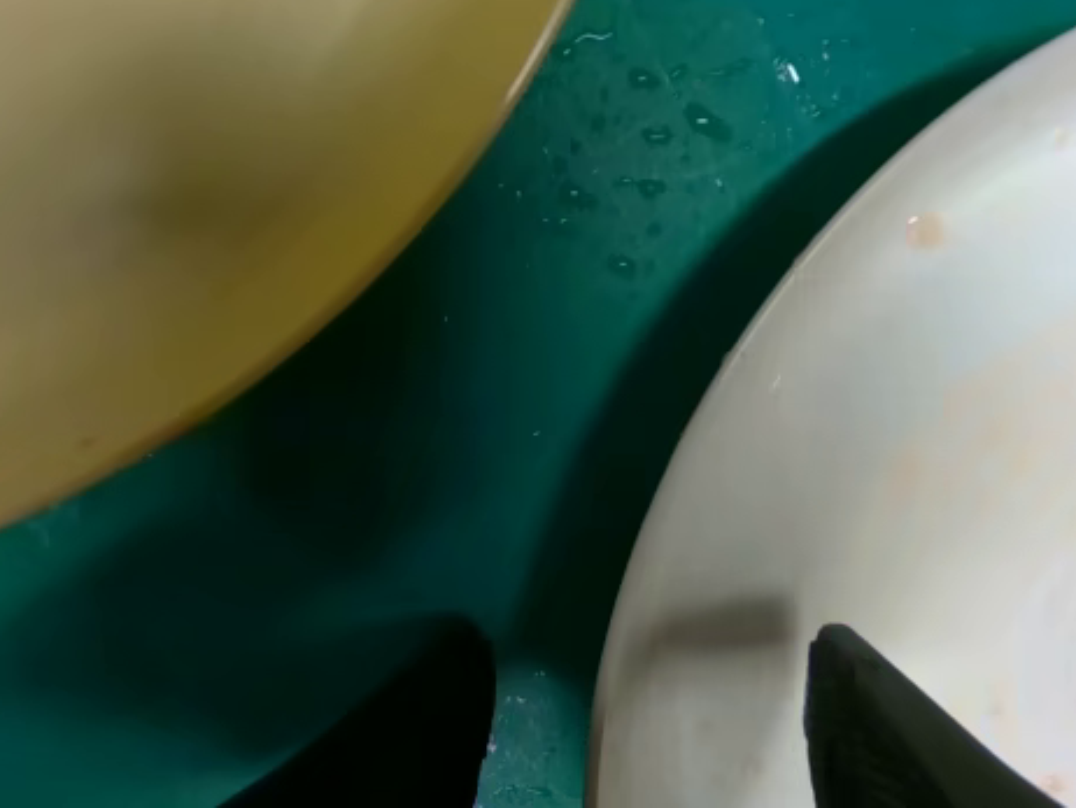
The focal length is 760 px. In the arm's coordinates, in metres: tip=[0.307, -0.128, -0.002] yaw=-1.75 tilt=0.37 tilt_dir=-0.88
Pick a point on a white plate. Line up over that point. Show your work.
White plate: pixel (1030, 466)
Where the gripper would land: (636, 649)
Offset right in the picture ≈ 0.060 m
Offset up in the picture ≈ 0.020 m
Picture right, in the arm's axes = (cos(yaw), sin(yaw)) = (cos(-1.75), sin(-1.75)) = (-0.178, -0.984)
Picture up, in the arm's axes = (-sin(yaw), cos(yaw)) = (0.984, -0.178)
Move = offset right × picture right + offset up × picture up = 0.060 × (-0.178, -0.984) + 0.020 × (0.984, -0.178) = (0.009, -0.063) m
Goal = tip + move = (0.307, -0.128) + (0.009, -0.063) = (0.316, -0.191) m
Length of the move = √(0.009² + (-0.063)²) = 0.064 m
Lined up before moving (within 0.02 m)? 0.064 ≥ 0.02, so no
